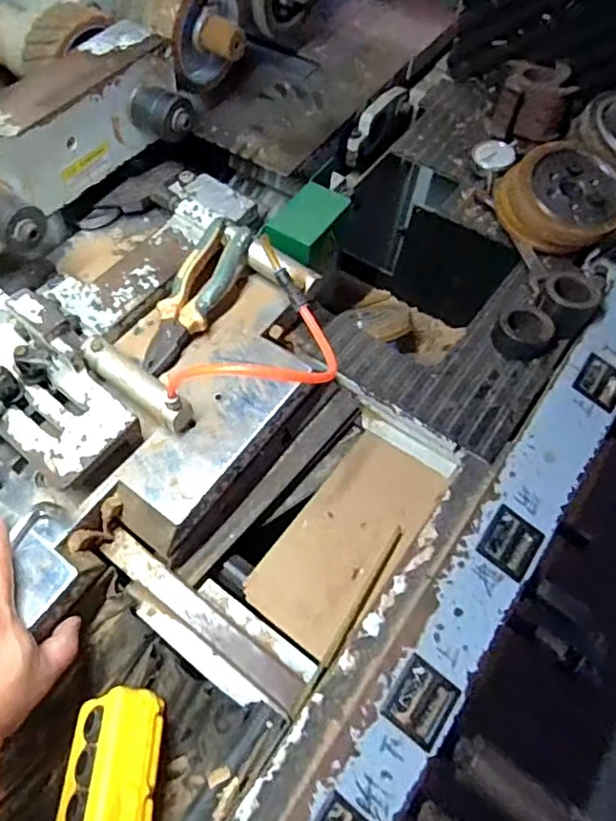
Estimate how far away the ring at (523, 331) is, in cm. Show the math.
Edge pixels: (490, 334), (555, 334)
True size ≈ 7.3 cm
Apparent size = 555 − 490 = 65 px
Focal length ≈ 600 px
Distance = focal length × true size ÷ apparent size = 600 × 7.3 ÷ 65 = 67.4 cm
